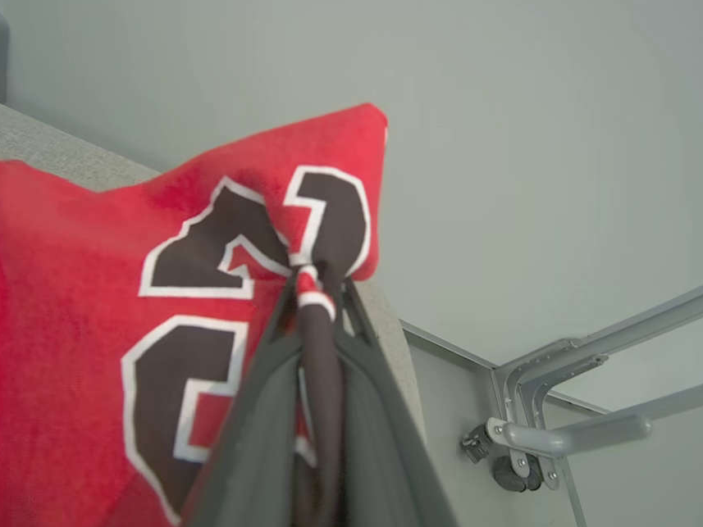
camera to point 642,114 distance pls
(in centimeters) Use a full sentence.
Point 642,114 is at a depth of 47.0 cm.
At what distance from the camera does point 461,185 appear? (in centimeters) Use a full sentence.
Relative to the camera, point 461,185 sits at a depth of 55.2 cm.
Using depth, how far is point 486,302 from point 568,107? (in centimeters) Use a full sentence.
In the real scene, point 486,302 and point 568,107 are separated by 36.8 cm, point to point.
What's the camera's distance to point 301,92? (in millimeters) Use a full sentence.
The distance between the lens and point 301,92 is 447 mm.
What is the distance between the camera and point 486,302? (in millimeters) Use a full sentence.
Looking through the camera, point 486,302 is about 741 mm away.
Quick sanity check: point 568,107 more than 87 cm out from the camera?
no
